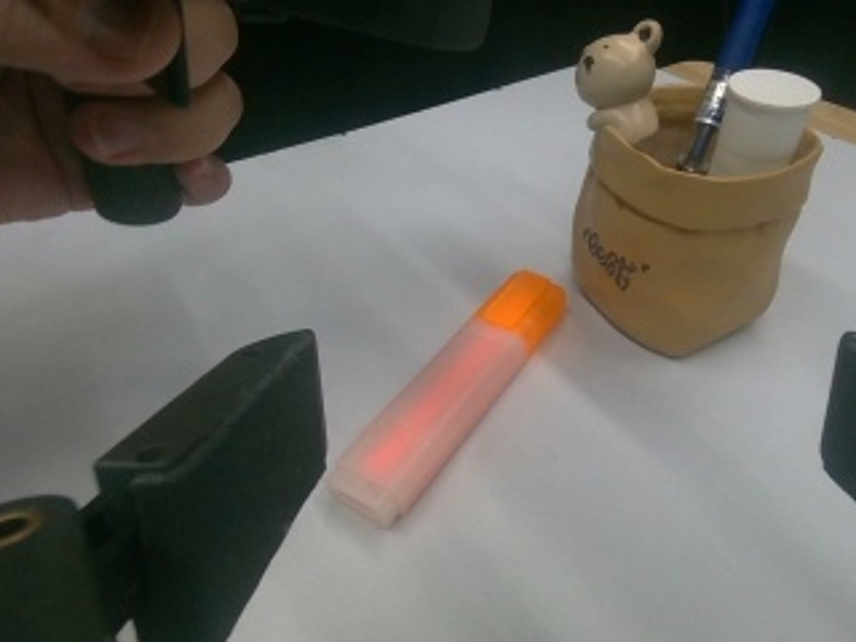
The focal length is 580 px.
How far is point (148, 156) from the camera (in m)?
0.16
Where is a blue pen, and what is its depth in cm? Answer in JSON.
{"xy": [747, 30], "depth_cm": 20.9}
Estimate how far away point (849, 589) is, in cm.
15.9
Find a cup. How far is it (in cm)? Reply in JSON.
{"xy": [769, 100], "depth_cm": 17.0}
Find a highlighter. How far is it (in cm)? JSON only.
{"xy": [391, 461], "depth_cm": 17.7}
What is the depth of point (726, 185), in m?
0.17
